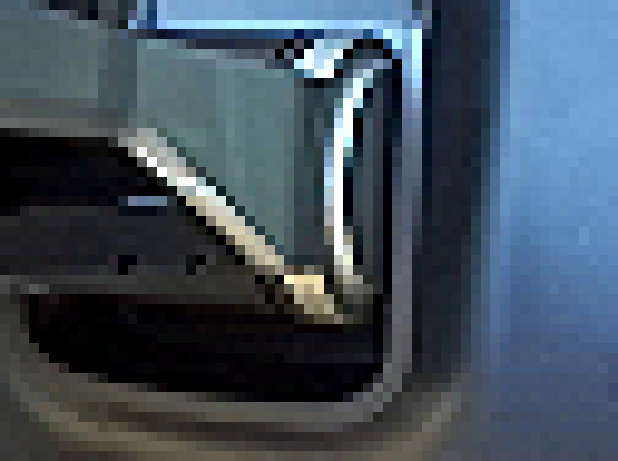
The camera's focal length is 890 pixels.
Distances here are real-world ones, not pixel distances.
distance from the spot at pixel (112, 387) to the spot at pixel (63, 407): 3.9 cm
front-most of the spot at pixel (142, 53), the spot at pixel (112, 387): The spot at pixel (142, 53)
camera range gap the spot at pixel (583, 44) over the spot at pixel (122, 132): 7.5 cm
range to the spot at pixel (230, 201): 35.4 cm
